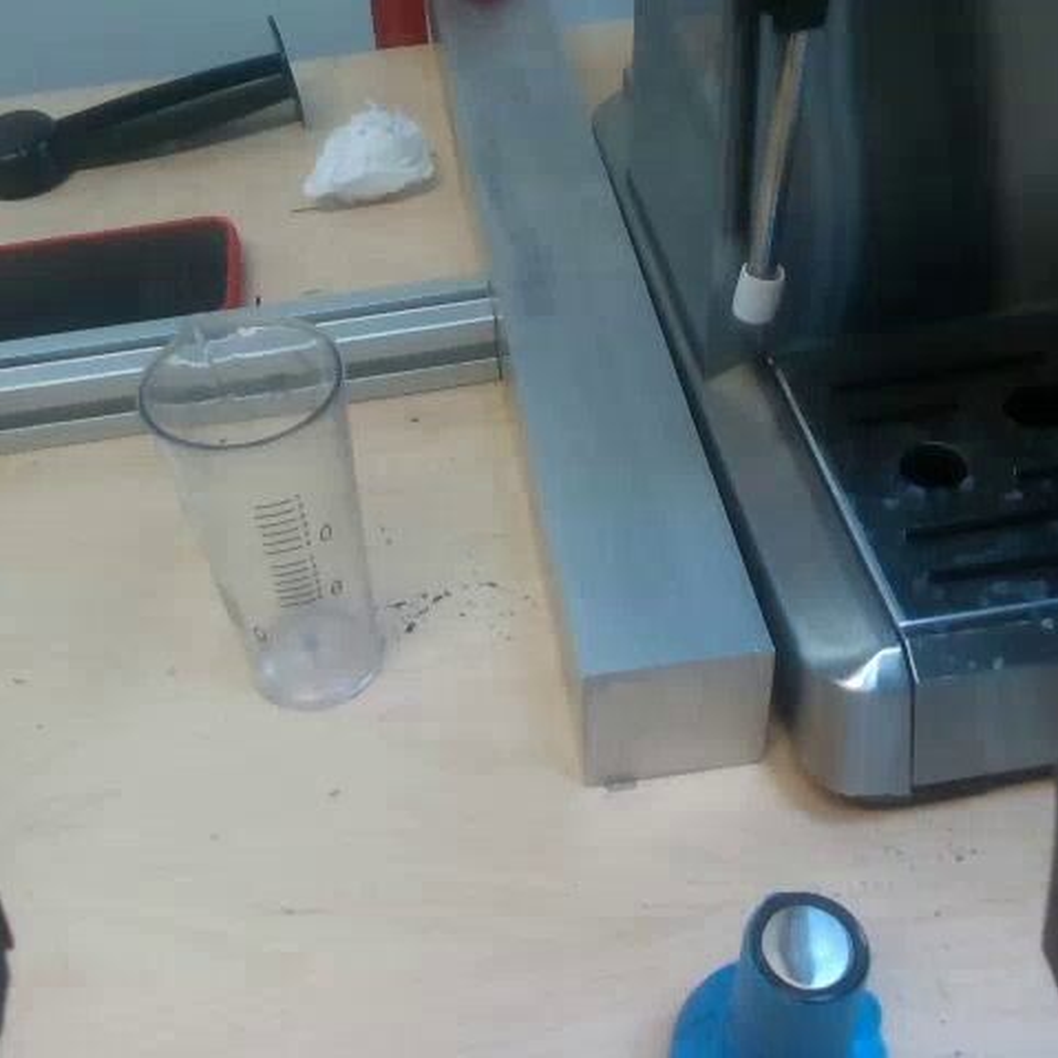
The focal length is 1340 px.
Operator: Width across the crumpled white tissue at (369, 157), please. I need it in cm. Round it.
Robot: 5 centimetres
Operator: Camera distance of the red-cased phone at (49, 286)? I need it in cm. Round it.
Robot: 55 centimetres
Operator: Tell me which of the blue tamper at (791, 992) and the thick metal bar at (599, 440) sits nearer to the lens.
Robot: the blue tamper
